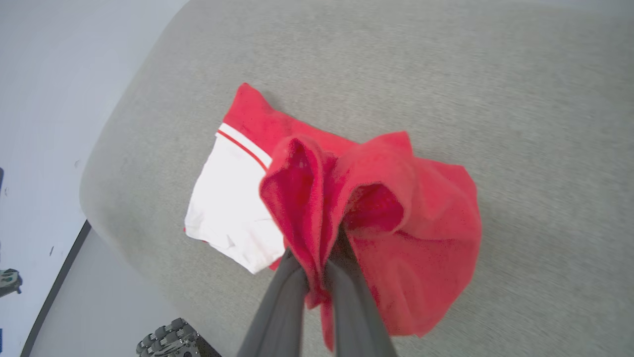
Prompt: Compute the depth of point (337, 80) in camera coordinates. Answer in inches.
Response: 11.0in

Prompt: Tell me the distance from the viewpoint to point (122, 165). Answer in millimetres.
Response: 396mm

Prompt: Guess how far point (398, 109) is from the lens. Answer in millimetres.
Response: 244mm

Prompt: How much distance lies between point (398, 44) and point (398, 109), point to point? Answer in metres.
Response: 0.088m

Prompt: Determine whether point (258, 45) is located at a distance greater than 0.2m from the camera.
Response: Yes

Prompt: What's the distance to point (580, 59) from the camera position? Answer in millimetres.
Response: 210mm

